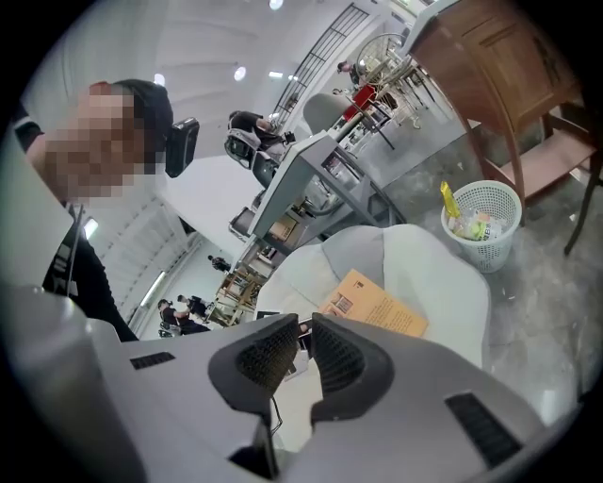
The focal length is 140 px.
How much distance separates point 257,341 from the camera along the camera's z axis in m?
0.066

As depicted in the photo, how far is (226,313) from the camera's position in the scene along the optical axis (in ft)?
8.521

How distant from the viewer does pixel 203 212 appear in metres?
2.370

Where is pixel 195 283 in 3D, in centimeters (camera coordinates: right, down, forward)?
(-323.9, 120.2, 349.5)

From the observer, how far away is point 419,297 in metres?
0.320

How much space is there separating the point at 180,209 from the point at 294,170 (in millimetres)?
2789

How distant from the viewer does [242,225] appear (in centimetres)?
249.8

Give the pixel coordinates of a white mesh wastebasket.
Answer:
(482, 225)

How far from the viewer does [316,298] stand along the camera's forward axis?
0.584m

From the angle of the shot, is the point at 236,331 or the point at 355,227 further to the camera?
the point at 355,227

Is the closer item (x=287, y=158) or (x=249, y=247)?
(x=287, y=158)

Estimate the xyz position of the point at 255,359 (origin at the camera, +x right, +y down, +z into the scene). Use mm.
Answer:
(-28, 66, 65)

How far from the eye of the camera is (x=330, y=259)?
594mm

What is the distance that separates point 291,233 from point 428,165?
2.349 m

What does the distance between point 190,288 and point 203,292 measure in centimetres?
40.7

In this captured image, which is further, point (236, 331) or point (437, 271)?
point (437, 271)

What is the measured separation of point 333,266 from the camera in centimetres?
58.3

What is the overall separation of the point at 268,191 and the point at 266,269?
182.1 centimetres
